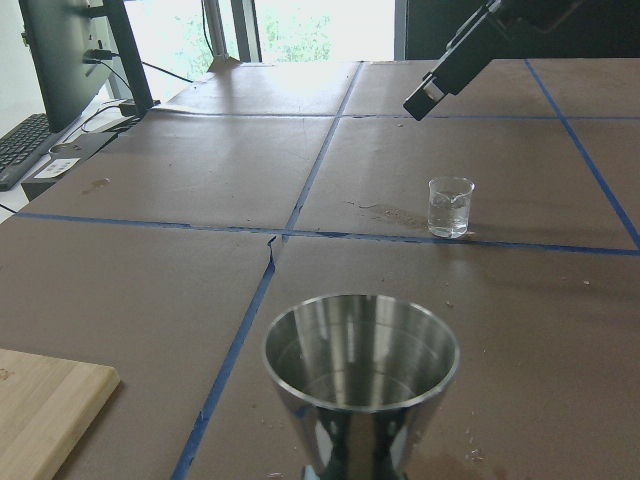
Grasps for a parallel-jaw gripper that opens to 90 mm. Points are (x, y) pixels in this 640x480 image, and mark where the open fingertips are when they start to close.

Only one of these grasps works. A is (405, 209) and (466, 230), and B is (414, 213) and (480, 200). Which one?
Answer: B

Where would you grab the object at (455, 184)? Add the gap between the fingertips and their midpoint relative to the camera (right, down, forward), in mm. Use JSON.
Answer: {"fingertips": [[418, 203], [480, 208]], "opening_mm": 71, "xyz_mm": [152, -43, 551]}

